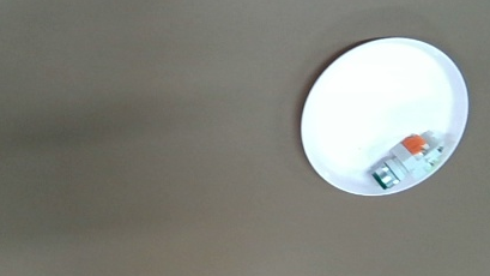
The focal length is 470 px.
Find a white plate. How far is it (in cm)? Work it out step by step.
Position in the image: (391, 89)
Edges: (306, 155), (462, 77)
Apparent size = √((462 - 306)² + (155 - 77)²) = 174 px
True size ≈ 18.8 cm
Depth = focal length × true size / apparent size = 470 × 18.8 / 174 = 50.8 cm
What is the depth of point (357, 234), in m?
0.593
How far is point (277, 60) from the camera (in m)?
0.501
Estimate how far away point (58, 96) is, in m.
0.507
